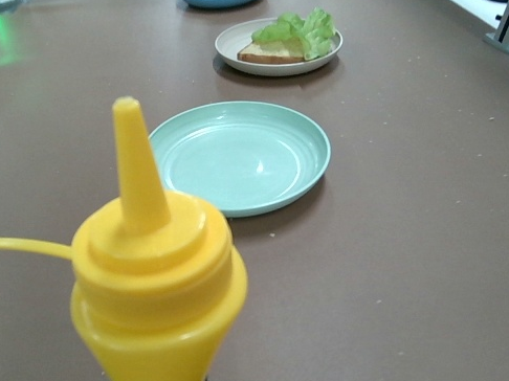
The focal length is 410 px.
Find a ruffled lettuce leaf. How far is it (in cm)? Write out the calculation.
Pixel: (313, 31)
Endpoints: (258, 43), (335, 30)
Apparent size = sqrt((335 - 258)^2 + (43 - 30)^2) = 78 px
Real size: about 12.0 cm
Depth = focal length * real size / apparent size = 410 * 12.0 / 78 = 63.1 cm
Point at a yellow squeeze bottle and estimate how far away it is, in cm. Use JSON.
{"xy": [158, 296], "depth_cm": 8.5}
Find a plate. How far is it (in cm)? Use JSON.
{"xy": [248, 157], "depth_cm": 44.3}
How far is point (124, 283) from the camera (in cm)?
8.4
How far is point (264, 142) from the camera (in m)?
0.458
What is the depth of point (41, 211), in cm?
41.3
